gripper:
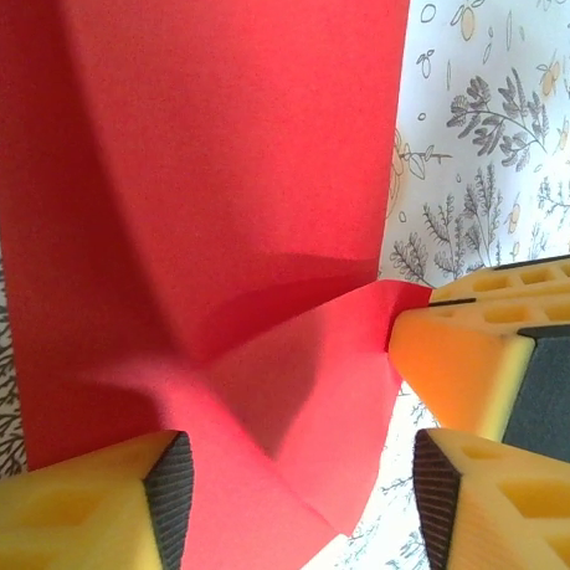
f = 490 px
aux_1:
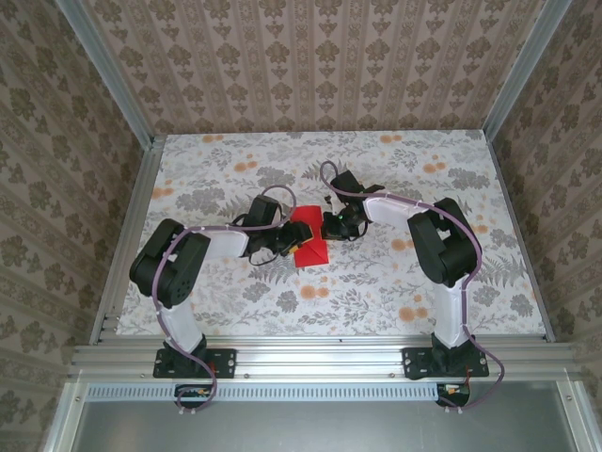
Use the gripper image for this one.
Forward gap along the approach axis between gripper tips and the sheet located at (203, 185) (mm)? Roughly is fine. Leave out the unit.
17
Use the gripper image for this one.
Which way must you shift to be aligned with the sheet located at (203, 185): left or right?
left
